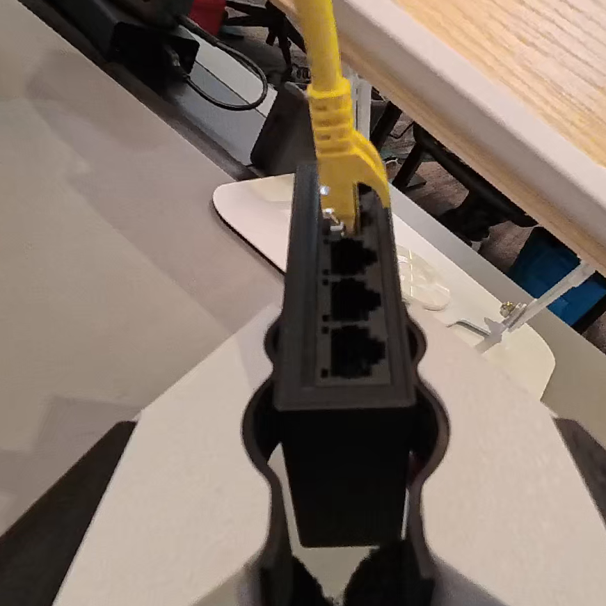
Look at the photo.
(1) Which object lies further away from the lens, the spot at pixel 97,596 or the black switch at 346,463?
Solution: black switch at 346,463
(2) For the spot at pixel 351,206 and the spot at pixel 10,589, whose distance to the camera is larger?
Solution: spot at pixel 351,206
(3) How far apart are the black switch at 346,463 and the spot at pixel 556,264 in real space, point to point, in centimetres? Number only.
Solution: 223.7
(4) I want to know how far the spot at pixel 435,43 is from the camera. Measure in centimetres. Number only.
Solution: 21.5
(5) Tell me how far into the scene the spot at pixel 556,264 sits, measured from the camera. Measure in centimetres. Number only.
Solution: 210.2
